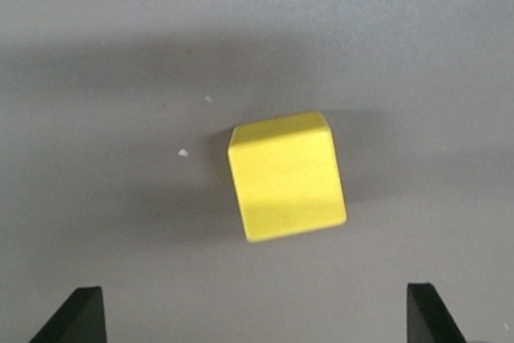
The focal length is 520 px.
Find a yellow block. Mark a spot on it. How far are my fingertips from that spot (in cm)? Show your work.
Where the fingertips would meet: pixel (256, 294), depth ~ 16.4 cm
Yellow block: pixel (282, 158), depth ~ 24.7 cm
Ahead = object depth - fingertip depth = 24.7 - 16.4 = 8.3 cm
Right of the fingertips ~ 0.7 cm
Down from the fingertips ~ -3.5 cm
Distance = sqrt(ahead**2 + right**2 + down**2) = sqrt(8.3**2 + 0.7**2 + (-3.5)**2) = 9.0 cm
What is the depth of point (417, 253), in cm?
30.4
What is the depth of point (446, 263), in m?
0.31
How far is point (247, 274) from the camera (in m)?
0.30
